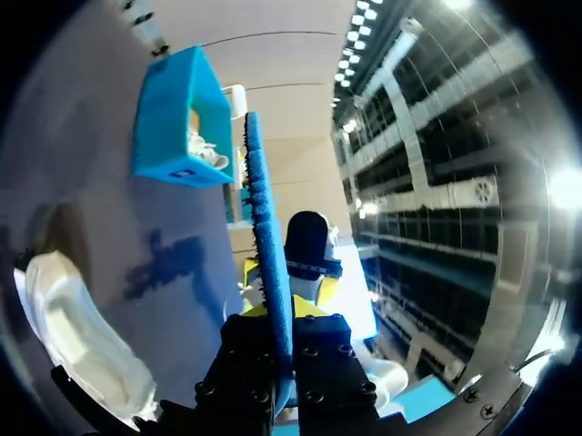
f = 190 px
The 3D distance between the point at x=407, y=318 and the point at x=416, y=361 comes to 5.4 feet.
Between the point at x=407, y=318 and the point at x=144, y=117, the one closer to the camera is the point at x=144, y=117.
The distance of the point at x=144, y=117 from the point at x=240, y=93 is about 6.7 feet.
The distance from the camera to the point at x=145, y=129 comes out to 0.9 feet.
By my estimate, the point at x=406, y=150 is 13.4 feet from the camera.
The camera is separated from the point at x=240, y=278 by 7.0 feet.
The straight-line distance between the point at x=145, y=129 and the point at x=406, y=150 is 17.6 feet.
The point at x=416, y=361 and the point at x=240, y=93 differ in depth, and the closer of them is the point at x=240, y=93.
